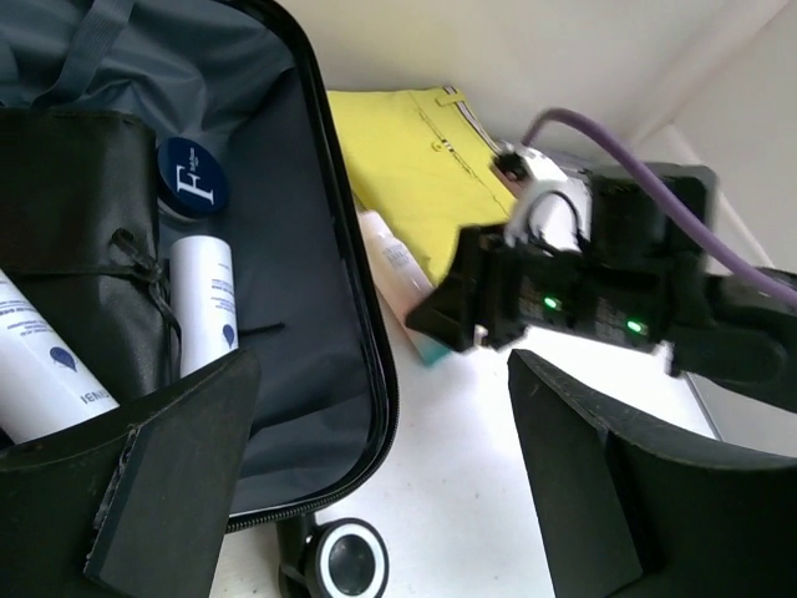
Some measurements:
Operator: Turn the image a quarter turn counterclockwise. Which of the wheel at [349, 561] or the black pouch at [75, 212] would then be further right?
Robot: the wheel
Operator: Nudge the black pouch at [75, 212] a little leftward in the picture: are the wheel at [349, 561] and the black pouch at [75, 212] then further apart or closer together?
Robot: further apart
Operator: Suppose the black pouch at [75, 212] gets packed so it sits right over the wheel at [349, 561]. In the photo, does the black pouch at [75, 212] move left or right?
Robot: right
Operator: Printing this photo line by line beginning at the top, would the black pouch at [75, 212] start printing later than the wheel at [349, 561]?
Robot: no
